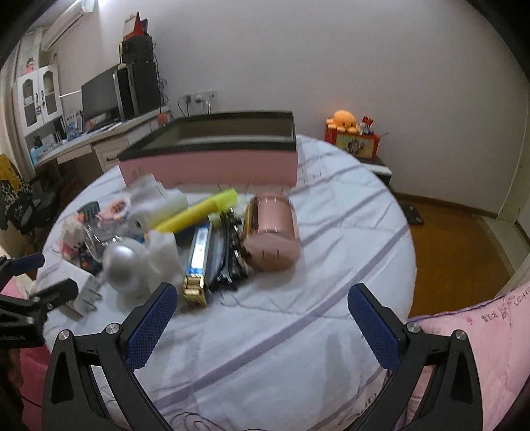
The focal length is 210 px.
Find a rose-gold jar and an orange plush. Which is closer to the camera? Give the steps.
Rose-gold jar: at (271, 241), depth ~ 14.5 cm
Orange plush: at (343, 120), depth ~ 100.2 cm
Comparison: 14.5 < 100.2
Closer to the camera: rose-gold jar
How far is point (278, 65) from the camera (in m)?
0.980
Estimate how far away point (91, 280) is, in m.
0.138
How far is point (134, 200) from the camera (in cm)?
17.0
